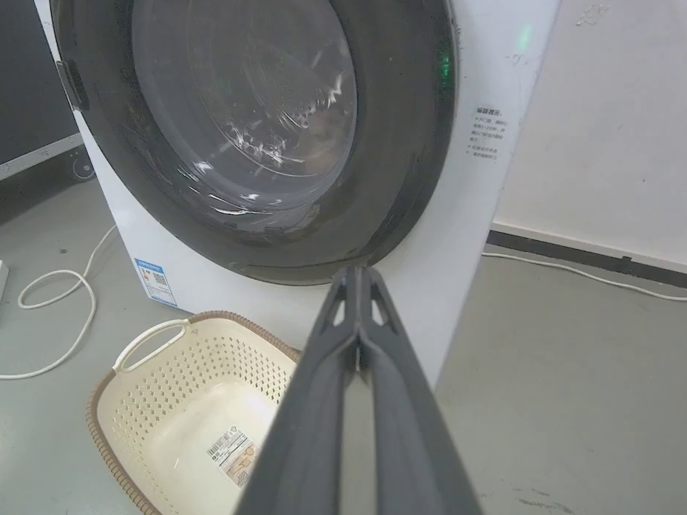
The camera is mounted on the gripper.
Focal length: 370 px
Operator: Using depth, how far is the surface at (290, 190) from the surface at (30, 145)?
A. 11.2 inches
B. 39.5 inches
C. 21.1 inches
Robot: B
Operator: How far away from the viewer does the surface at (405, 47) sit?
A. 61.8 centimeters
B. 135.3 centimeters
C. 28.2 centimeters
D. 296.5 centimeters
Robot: C
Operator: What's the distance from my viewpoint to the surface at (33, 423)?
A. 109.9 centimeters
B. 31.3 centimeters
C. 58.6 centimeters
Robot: C
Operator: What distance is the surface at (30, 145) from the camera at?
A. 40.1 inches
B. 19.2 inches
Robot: A
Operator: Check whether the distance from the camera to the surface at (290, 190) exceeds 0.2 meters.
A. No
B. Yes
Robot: B
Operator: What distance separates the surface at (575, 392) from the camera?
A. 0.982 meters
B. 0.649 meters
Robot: B
